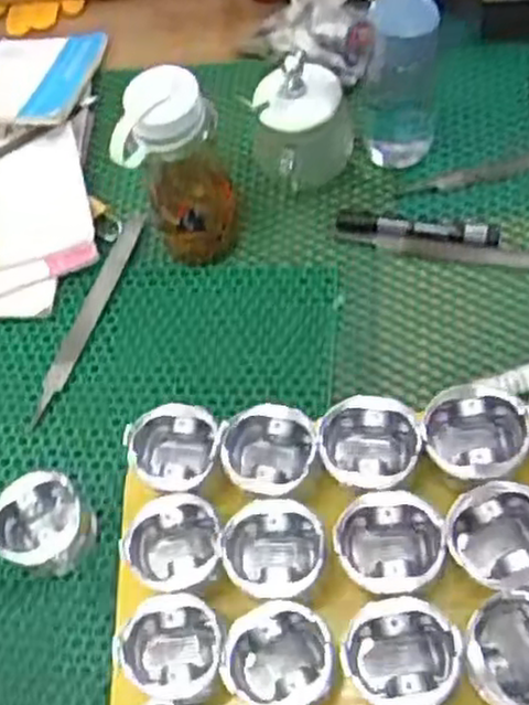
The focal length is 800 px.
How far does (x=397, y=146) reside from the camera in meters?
0.78

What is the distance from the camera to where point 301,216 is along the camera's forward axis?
77.2 cm

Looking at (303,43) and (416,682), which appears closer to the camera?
(416,682)

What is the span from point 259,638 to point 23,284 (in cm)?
40.3

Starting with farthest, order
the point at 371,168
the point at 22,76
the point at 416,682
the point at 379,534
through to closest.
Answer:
the point at 22,76
the point at 371,168
the point at 379,534
the point at 416,682

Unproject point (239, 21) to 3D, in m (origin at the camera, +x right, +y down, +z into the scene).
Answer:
(-0.029, -0.369, 0.912)

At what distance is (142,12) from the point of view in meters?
0.94

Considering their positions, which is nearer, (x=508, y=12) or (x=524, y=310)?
(x=524, y=310)

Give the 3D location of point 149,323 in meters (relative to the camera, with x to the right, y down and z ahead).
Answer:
(-0.106, -0.026, 0.726)

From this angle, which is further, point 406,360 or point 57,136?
point 57,136

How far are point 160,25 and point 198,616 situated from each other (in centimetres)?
68.1

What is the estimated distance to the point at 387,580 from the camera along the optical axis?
0.53 m

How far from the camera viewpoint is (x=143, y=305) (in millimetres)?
739

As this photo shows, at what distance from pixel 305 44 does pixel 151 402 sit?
0.40m

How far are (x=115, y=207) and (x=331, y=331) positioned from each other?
257 mm

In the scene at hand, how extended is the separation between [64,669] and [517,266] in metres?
0.50

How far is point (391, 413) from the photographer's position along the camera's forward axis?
586 mm

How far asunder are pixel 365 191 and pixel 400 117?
0.284 ft

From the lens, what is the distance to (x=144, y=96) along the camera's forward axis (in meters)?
0.61

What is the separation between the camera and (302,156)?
28.98 inches

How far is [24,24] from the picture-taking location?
969 millimetres

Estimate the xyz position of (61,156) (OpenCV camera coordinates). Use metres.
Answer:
(-0.206, -0.198, 0.807)

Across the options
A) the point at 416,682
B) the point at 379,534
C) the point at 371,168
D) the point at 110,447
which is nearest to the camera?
the point at 416,682
